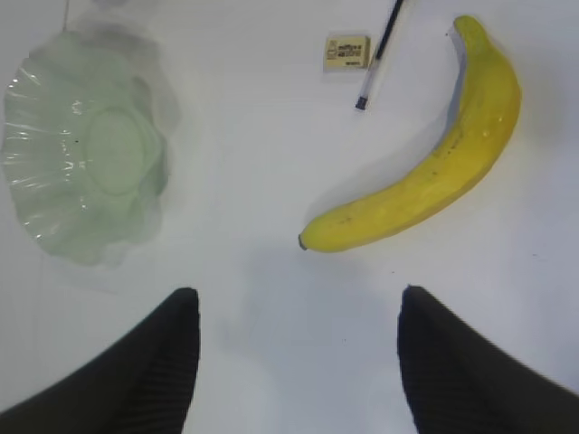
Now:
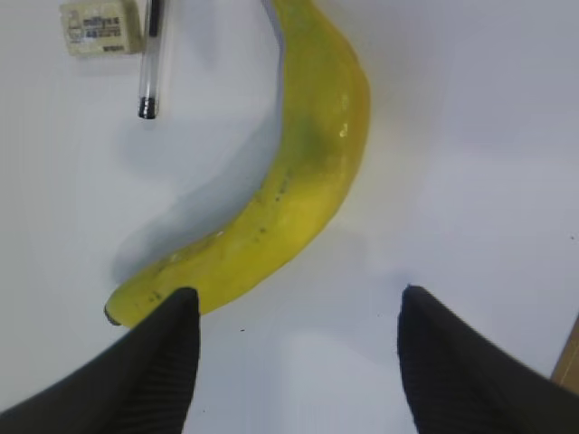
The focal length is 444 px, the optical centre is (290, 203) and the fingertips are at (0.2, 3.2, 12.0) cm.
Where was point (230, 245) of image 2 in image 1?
[409, 183]
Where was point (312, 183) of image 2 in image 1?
[475, 144]
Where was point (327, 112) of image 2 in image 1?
[492, 103]
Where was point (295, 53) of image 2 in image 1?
[474, 67]
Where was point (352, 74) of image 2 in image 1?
[512, 85]
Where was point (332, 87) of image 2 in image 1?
[498, 90]
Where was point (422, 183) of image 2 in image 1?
[547, 173]
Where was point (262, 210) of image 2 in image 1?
[437, 160]
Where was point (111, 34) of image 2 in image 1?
[354, 55]
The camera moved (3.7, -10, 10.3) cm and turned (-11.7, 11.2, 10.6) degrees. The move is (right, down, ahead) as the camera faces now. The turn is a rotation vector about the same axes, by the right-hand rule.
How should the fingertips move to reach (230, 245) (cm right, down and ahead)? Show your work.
Match in image 1: (409, 183)
Lens distortion: small
Without the rotation = (409, 183) rotated by (11.7, -11.2, -10.6) degrees = (308, 78)
Shift in y = 78 - 245 = -167 px
Pixels from centre = 78 - 203 = -125 px
Depth = (focal length * move down - pixels from centre * move ahead) / shift = (444 * (-10) - (-125) * 10.3) / (-167) = (-4440 - (-1287.5)) / (-167) = -3152.5 / (-167) = 18.9 cm
Right of the camera = (x - centre x) * depth / focal length = (230 - 290) * 18.9 / 444 = -2.6 cm
Down from the camera = (y - centre y) * depth / focal length = (245 - 203) * 18.9 / 444 = 1.8 cm
From the fingertips = (right, down, depth) - fingertips = (-2.6, 1.8, 18.9) - (0.2, 3.2, 12.0) = (-2.8, -1.4, 6.9) cm
Between the fingers? no
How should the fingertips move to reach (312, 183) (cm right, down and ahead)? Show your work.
Match in image 1: (475, 144)
Lens distortion: small
Without the rotation = (475, 144) rotated by (11.7, -11.2, -10.6) degrees = (365, 29)
Shift in y = 29 - 183 = -154 px
Pixels from centre = 29 - 203 = -174 px
Depth = (focal length * move down - pixels from centre * move ahead) / shift = (444 * (-10) - (-174) * 10.3) / (-154) = (-4440 - (-1792.2)) / (-154) = -2647.8 / (-154) = 17.2 cm
Right of the camera = (x - centre x) * depth / focal length = (312 - 290) * 17.2 / 444 = 0.9 cm
Down from the camera = (y - centre y) * depth / focal length = (183 - 203) * 17.2 / 444 = -0.8 cm
From the fingertips = (right, down, depth) - fingertips = (0.9, -0.8, 17.2) - (0.2, 3.2, 12.0) = (0.7, -4.0, 5.2) cm
Between the fingers? no
